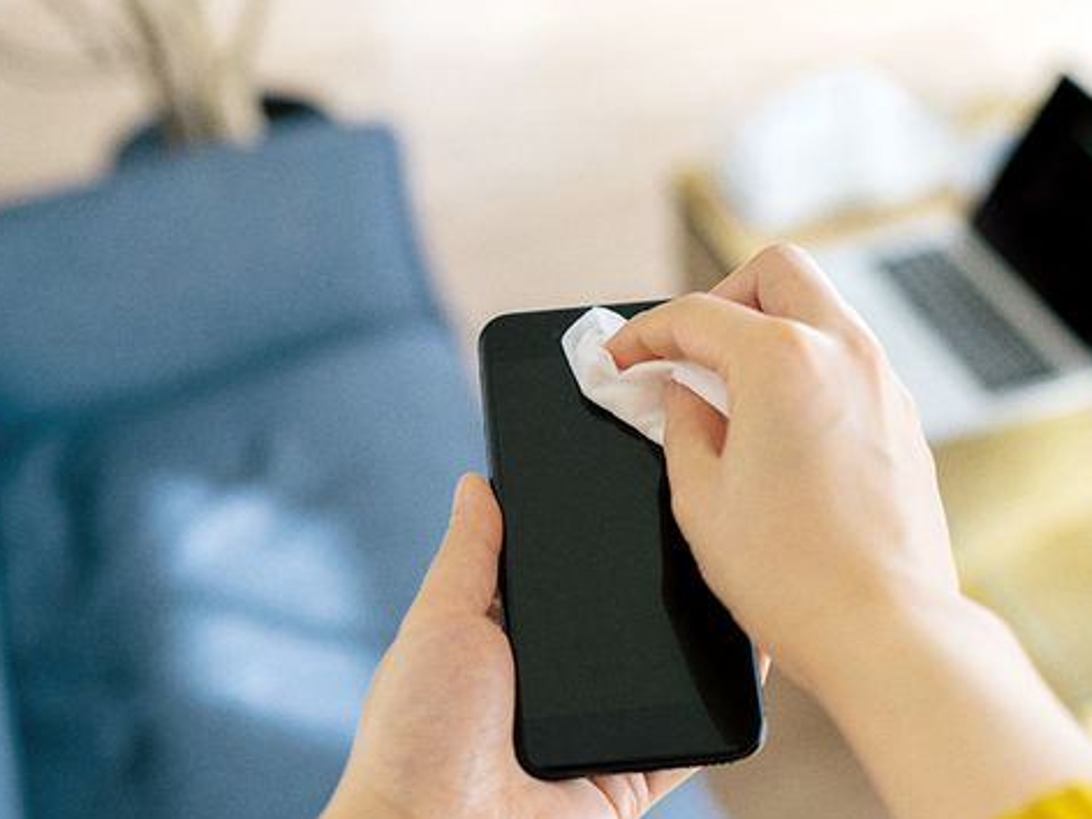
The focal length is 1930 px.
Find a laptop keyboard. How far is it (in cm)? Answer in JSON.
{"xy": [965, 320], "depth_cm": 177.1}
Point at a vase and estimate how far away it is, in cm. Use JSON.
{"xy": [160, 146], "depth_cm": 244.6}
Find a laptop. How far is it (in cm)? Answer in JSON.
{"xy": [1026, 269], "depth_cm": 181.1}
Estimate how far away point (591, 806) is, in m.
1.107
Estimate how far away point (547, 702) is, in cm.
101.6
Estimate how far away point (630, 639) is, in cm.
101.8
